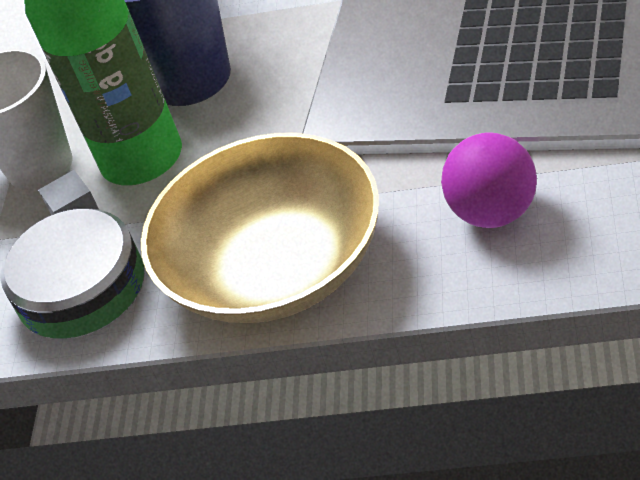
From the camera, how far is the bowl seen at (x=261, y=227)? Roughly 89.9cm.
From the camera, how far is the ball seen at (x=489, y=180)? Roughly 81.9cm.
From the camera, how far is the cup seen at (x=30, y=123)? Roughly 93.4cm.
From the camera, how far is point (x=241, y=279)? Roughly 87.2cm.
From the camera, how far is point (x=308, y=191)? Roughly 89.8cm.
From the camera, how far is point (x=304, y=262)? Roughly 87.0cm.
